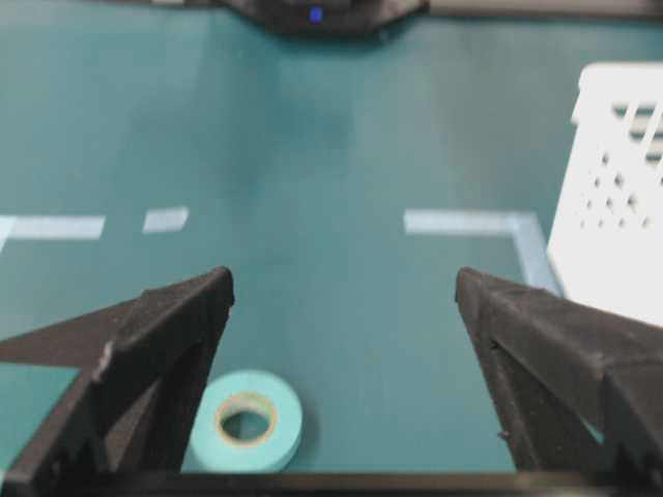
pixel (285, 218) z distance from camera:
43.6 centimetres
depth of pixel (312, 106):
52.9 centimetres
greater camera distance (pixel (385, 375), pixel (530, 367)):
pixel (385, 375)
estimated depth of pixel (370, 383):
35.2 centimetres
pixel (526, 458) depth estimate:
11.7 centimetres
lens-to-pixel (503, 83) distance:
56.5 centimetres
